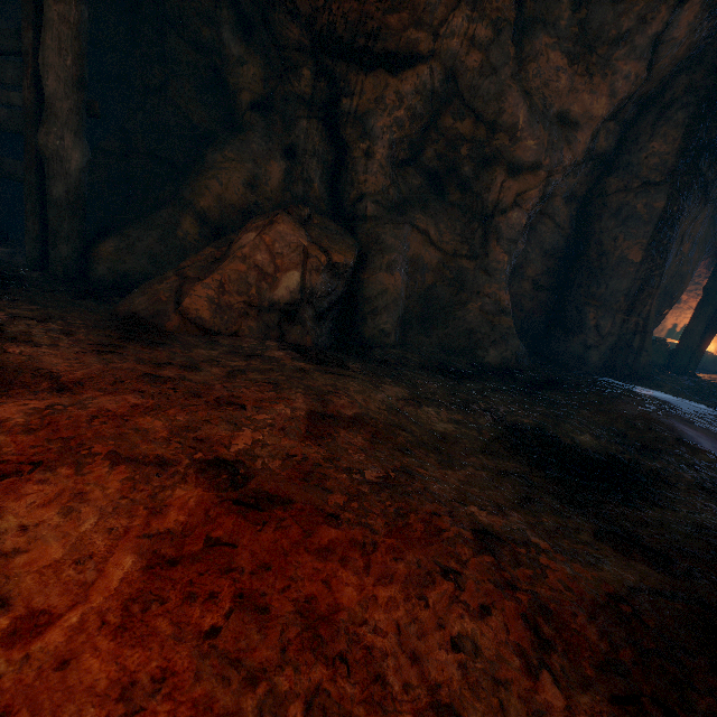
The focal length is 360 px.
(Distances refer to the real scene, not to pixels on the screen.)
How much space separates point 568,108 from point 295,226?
14.5 feet

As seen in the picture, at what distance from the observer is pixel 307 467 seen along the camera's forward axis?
162cm

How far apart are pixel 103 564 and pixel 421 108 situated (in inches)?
213

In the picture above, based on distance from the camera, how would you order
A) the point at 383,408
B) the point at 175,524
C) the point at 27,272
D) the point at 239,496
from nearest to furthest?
the point at 175,524 < the point at 239,496 < the point at 383,408 < the point at 27,272

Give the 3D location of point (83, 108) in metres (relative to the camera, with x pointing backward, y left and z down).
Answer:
(-3.78, 2.90, -2.64)

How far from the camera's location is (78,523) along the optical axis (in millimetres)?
1120

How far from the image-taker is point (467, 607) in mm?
1093

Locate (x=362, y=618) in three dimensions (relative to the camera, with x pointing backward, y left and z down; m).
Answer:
(-0.99, -0.01, 0.72)

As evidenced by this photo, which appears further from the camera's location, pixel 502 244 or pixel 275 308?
pixel 502 244

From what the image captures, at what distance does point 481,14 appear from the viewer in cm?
396

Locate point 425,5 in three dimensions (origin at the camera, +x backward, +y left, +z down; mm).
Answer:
(-3594, -668, -3543)

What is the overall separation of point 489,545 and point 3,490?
5.57ft

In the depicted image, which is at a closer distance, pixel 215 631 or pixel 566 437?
pixel 215 631

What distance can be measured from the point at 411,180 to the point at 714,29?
4238 millimetres

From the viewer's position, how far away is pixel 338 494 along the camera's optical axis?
4.88 ft

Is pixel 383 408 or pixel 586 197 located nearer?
pixel 383 408

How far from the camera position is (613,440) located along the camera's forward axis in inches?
115

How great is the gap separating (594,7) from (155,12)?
217 inches

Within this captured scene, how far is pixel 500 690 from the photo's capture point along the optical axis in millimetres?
904

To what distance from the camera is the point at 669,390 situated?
572 centimetres

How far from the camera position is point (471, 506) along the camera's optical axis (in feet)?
5.33

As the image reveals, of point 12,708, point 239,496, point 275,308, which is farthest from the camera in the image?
point 275,308

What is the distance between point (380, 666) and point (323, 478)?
0.74 metres
